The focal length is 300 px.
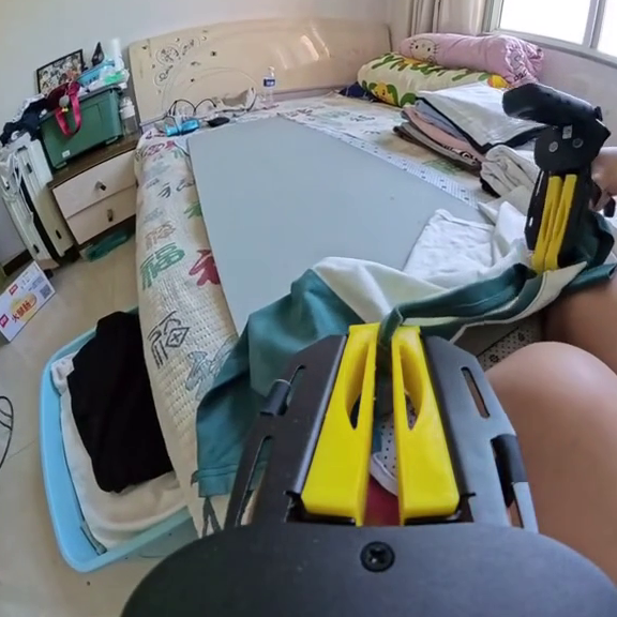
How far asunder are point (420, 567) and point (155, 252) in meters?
0.60

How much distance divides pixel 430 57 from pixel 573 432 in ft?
6.43

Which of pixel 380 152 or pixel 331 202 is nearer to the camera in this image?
pixel 331 202

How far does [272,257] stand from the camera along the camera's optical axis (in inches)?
16.86

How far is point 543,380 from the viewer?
0.430ft

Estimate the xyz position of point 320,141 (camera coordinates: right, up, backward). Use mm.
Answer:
(16, 517, -868)

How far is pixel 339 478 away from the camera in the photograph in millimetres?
64

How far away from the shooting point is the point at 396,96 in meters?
1.38

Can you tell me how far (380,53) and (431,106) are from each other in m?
1.94

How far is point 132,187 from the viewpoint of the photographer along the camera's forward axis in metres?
1.44

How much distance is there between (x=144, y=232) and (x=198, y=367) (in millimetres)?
465

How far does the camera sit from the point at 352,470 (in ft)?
0.21

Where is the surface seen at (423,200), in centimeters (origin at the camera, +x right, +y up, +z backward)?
(20.3, 20.1, -50.4)

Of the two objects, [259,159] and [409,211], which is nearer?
[409,211]

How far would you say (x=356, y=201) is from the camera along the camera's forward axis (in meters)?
0.52

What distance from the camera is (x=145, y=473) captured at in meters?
0.47

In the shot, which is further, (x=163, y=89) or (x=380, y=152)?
(x=163, y=89)

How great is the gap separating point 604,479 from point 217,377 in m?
0.30

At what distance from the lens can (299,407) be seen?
0.09 metres

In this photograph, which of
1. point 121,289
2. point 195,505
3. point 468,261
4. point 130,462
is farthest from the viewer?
point 121,289

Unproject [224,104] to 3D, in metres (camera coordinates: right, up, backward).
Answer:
(-0.534, 1.130, -1.485)

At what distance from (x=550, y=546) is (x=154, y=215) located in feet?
2.64

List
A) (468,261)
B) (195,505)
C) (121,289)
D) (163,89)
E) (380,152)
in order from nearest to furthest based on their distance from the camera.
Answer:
1. (195,505)
2. (468,261)
3. (380,152)
4. (121,289)
5. (163,89)
